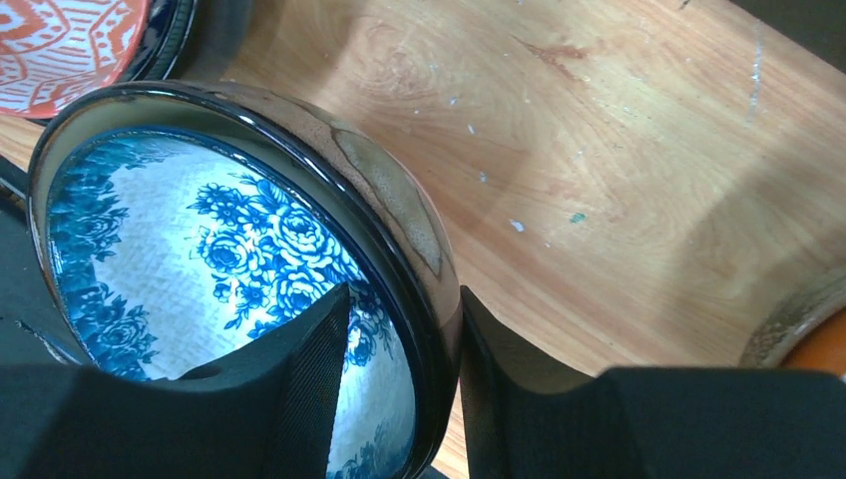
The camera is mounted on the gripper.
**Question:** Sideways distance, fingertips to the blue-and-white floral bowl at <218, 202>?
**Answer:** left by 5.9 centimeters

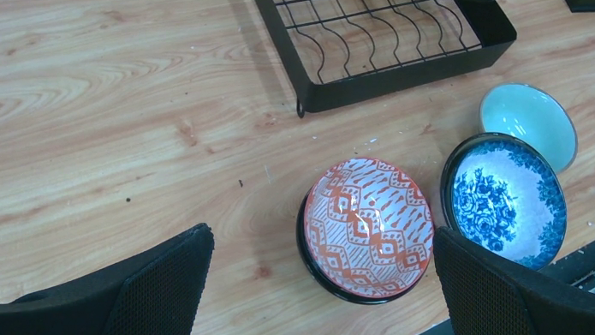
**Question:** Sideways distance, fingertips to the dish rack at <371, 41>?
**Answer:** right by 5.8 centimeters

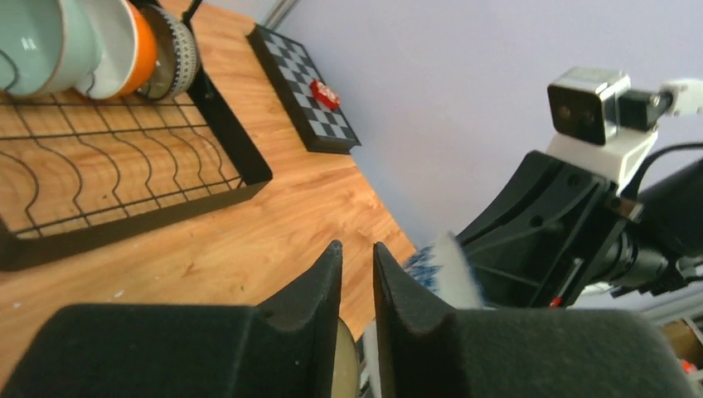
**Question:** Sideways distance, fingertips to the pale green bowl at <50, 45>?
**Answer:** left by 27.8 centimeters

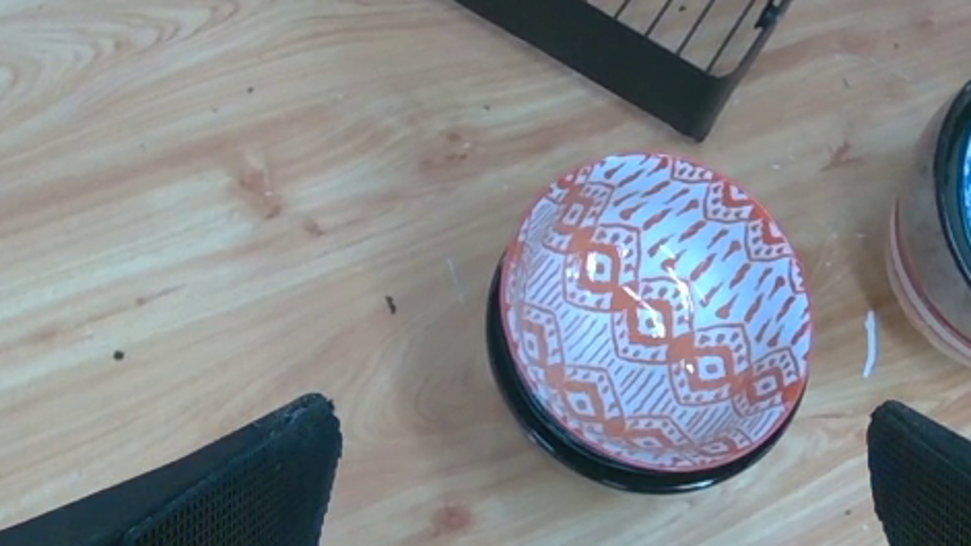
**Question:** Sideways distance, fingertips to the red-patterned bowl at <650, 297>?
**Answer:** right by 1.7 centimeters

